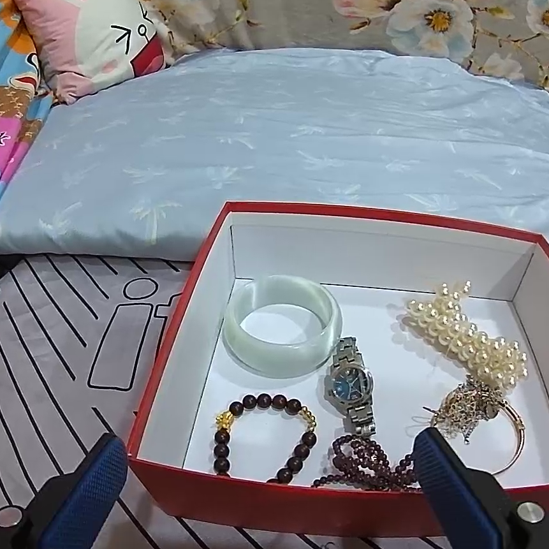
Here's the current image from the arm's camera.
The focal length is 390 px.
[request] For the silver watch, is its width over 5 cm? Return a boolean.
[reply] False
[request] For this image, determine the depth of the light blue quilt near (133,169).
[reply] I'd estimate 35.2 cm.
[request] What distance separates the light blue quilt near (133,169) from the pink rabbit pillow near (91,28)?
[reply] Straight line: 53.3 cm.
